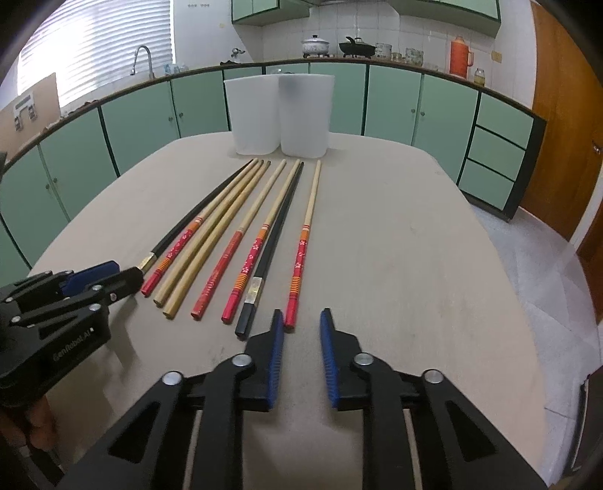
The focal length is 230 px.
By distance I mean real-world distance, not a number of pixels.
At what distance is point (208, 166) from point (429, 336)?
328 millimetres

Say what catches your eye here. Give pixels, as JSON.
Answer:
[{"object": "orange flask", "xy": [459, 56]}]

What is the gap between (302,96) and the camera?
0.771 ft

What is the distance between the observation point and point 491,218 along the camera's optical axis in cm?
110.2

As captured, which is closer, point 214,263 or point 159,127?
point 214,263

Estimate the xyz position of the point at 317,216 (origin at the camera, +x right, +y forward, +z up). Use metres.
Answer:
(0.013, 0.197, 0.034)

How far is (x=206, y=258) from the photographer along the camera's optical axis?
0.527ft

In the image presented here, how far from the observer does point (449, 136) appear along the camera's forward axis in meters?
1.052

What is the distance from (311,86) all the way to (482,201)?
1.484m

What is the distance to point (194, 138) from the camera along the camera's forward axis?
0.425 metres

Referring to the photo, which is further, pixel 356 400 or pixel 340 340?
pixel 340 340

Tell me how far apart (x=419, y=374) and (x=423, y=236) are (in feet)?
0.393

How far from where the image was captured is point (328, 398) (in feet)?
0.308

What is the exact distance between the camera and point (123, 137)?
36.51 inches

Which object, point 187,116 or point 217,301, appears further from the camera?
point 187,116

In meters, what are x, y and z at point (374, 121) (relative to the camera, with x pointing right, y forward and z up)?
(0.488, 1.309, 0.902)

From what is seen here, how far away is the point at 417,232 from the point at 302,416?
0.545 ft

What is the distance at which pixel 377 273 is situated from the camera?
5.93 inches
